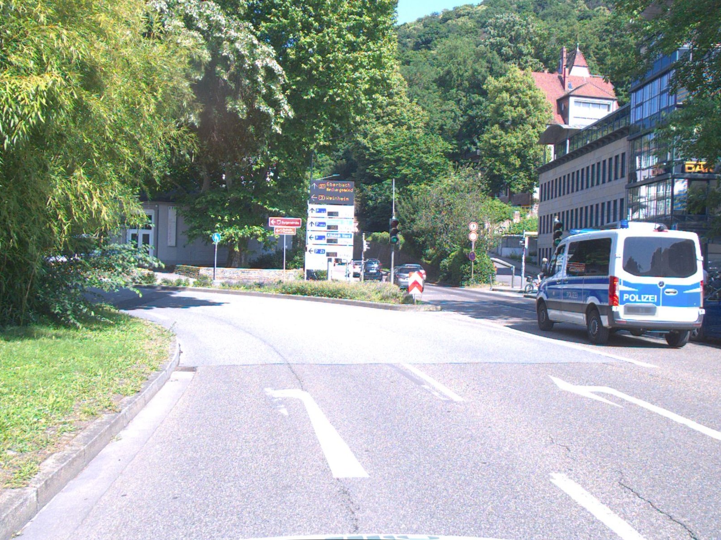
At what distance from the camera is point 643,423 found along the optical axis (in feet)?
23.3

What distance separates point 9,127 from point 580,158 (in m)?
62.3

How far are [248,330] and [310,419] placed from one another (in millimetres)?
10027

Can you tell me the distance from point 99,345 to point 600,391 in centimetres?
716

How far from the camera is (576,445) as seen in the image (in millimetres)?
6285

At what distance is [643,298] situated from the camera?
47.6 feet

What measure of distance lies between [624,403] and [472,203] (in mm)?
43682

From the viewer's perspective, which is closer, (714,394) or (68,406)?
(68,406)

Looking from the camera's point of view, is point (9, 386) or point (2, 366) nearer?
point (9, 386)

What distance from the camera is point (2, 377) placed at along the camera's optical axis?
7631 mm

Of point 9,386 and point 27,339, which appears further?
point 27,339

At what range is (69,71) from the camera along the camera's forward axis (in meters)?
10.2

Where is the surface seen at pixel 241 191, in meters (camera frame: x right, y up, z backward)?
(-8.50, 5.38, -51.71)

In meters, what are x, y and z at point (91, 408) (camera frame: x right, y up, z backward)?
(-2.47, -1.21, -6.63)

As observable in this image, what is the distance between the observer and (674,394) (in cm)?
876

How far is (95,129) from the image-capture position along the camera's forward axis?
1403 cm

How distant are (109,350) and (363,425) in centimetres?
488

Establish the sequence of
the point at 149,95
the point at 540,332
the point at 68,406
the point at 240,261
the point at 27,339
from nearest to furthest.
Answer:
1. the point at 68,406
2. the point at 27,339
3. the point at 149,95
4. the point at 540,332
5. the point at 240,261

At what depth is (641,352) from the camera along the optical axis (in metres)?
13.7

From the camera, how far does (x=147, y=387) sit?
8153mm

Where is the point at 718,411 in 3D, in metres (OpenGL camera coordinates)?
(3.83, -1.44, -7.87)

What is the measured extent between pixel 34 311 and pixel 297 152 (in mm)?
40399

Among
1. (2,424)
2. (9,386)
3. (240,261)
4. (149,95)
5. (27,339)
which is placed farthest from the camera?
(240,261)
